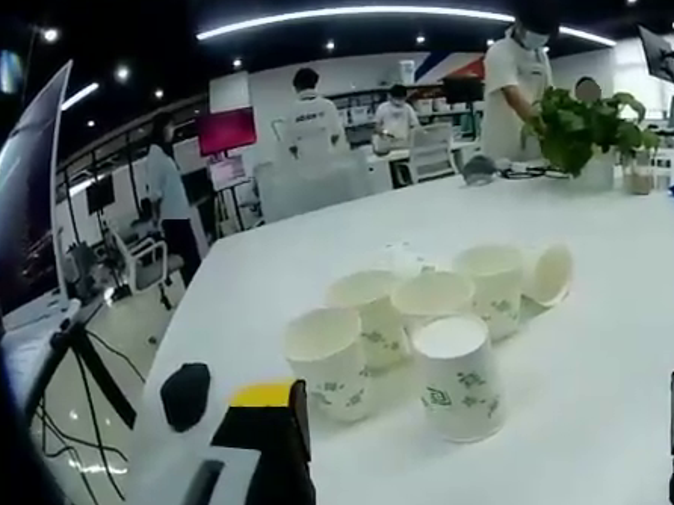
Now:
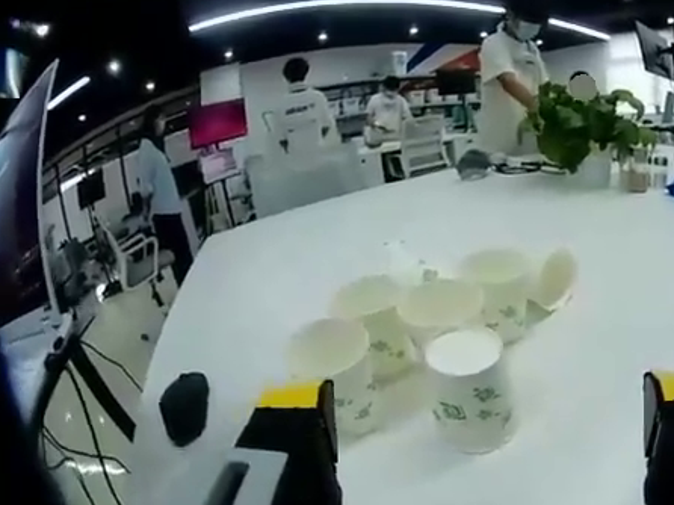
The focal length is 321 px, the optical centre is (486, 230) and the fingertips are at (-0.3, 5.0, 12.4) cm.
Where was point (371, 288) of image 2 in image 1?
[367, 280]
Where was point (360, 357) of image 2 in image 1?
[351, 342]
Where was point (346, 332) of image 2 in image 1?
[339, 319]
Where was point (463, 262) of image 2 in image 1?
[458, 256]
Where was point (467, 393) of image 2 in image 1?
[453, 379]
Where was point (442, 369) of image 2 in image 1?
[428, 354]
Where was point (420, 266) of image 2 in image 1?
[419, 263]
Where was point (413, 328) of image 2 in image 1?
[405, 317]
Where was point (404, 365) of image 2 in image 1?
[397, 357]
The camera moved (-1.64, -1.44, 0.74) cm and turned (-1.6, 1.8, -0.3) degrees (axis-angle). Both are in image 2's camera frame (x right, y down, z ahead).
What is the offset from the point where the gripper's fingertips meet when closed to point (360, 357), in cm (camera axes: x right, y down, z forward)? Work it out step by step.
Same point in image 1: (351, 342)
Lens distortion: too large to triangulate
Depth ≈ 20.2 cm
Right of the camera ≈ -8.9 cm
Down from the camera ≈ 9.0 cm
From the fingertips = (right, down, depth) − fingertips = (-8.9, 9.0, 20.2) − (-0.3, 5.0, 12.4) = (-8.6, 4.0, 7.8) cm
Between the fingers? no
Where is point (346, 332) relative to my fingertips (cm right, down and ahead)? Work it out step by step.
Same point in image 1: (339, 319)
Lens distortion: large, but it has little effect on this depth
Without the rotation = (339, 319) rotated by (1.6, -1.8, 0.3) degrees = (327, 310)
Parallax in y = 310 − 332 = -22 px
Pixels from centre = 310 − 230 = 80 px
Depth = (focal length × move down − pixels from centre × move ahead) / parallax = (321 × (-1.44) − 80 × 0.74) / (-22) = (-462.24 − 59.2) / (-22) = -521.44 / (-22) = 23.7 cm
Right of the camera ≈ -11.6 cm
Down from the camera ≈ 8.4 cm
From the fingertips = (right, down, depth) − fingertips = (-11.6, 8.4, 23.7) − (-0.3, 5.0, 12.4) = (-11.3, 3.4, 11.3) cm
Between the fingers? no
